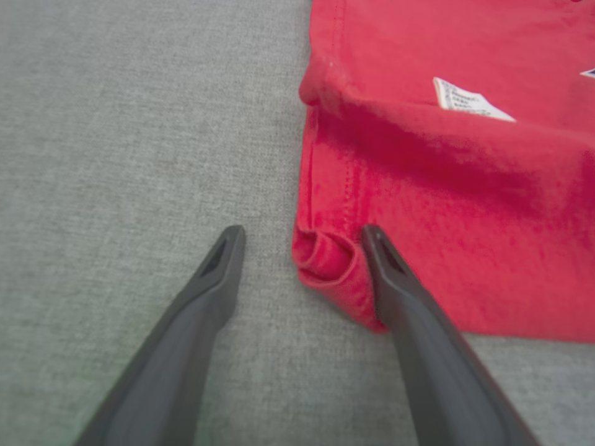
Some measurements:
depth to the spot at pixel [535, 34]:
168 mm.
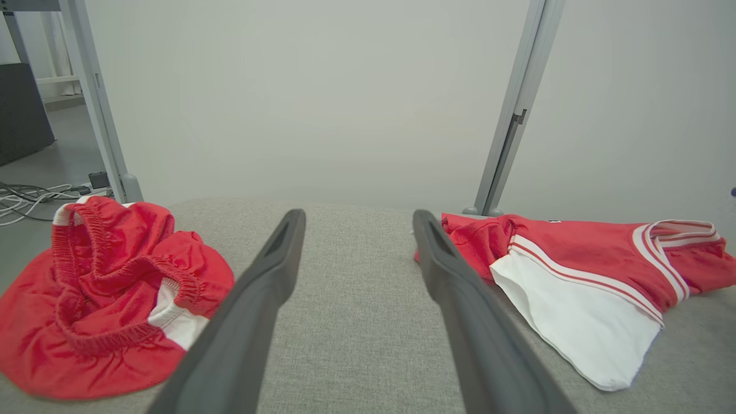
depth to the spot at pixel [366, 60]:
626 mm.
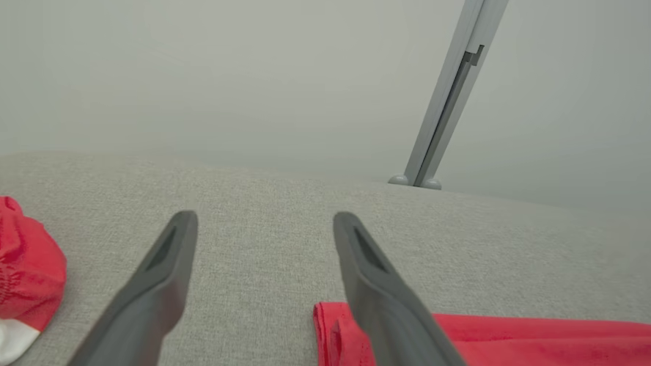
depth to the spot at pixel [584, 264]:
358 mm.
